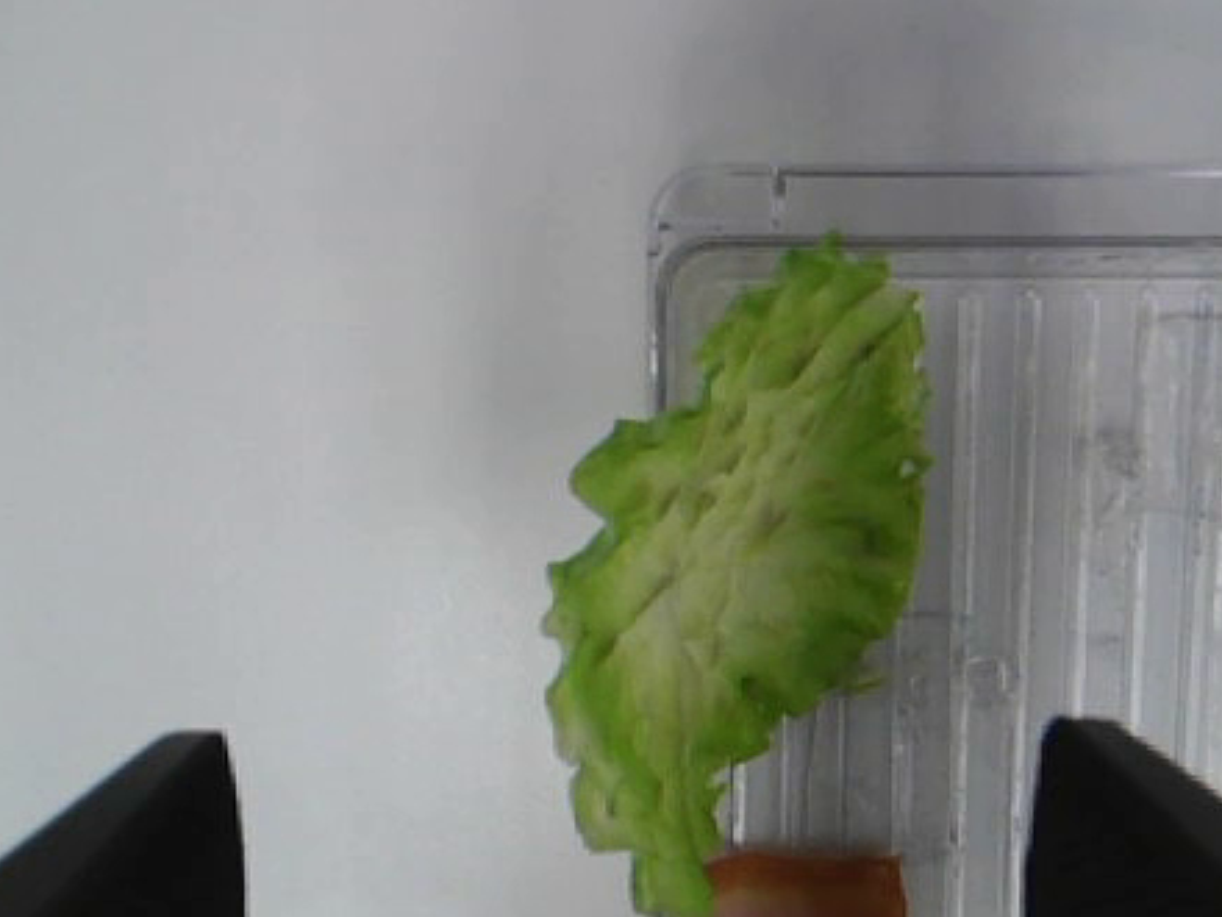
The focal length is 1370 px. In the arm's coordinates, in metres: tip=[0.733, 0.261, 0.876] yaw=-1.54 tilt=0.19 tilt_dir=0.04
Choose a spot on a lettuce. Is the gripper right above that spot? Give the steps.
Lettuce: pixel (742, 571)
Spot straight below the gripper: (621, 618)
Gap right in the image: about 0.023 m
Gap up in the image: about -0.009 m (as if seen from straight overhead; perspective puts the point's pixel above the landing spot)
Image right, in the arm's axes = (cos(yaw), sin(yaw)) = (cos(-1.54), sin(-1.54)) = (0.031, -1.000)
Image up, in the arm's axes = (-sin(yaw), cos(yaw)) = (1.000, 0.031)
Move = gap right * image right + gap up * image up = 0.023 * (0.031, -1.000) + (-0.009) * (1.000, 0.031) = (-0.008, -0.023) m
New position = tip + move = (0.733, 0.261) + (-0.008, -0.023) = (0.725, 0.238) m
Distance to move = sqrt((-0.008)^2 + (-0.023)^2) = 0.024 m
Lined up (within 0.02 m)? 0.024 >= 0.02, so no
